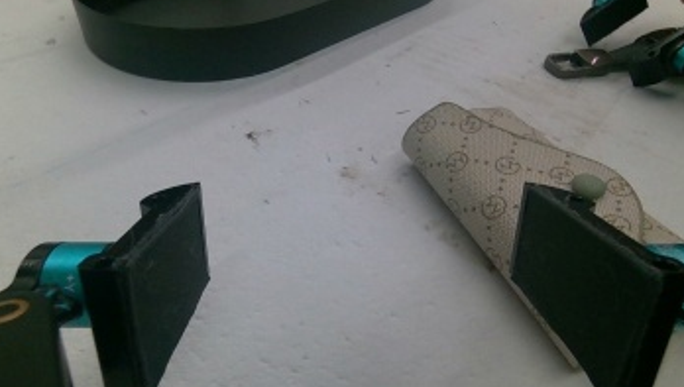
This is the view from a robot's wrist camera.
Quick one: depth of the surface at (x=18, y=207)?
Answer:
Approximately 15.9 cm.
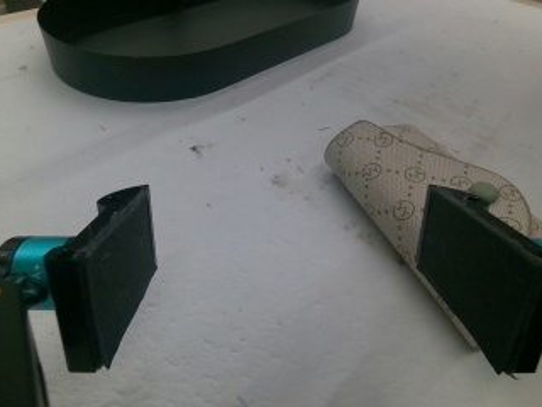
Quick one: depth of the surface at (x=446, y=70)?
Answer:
Approximately 30.9 cm.
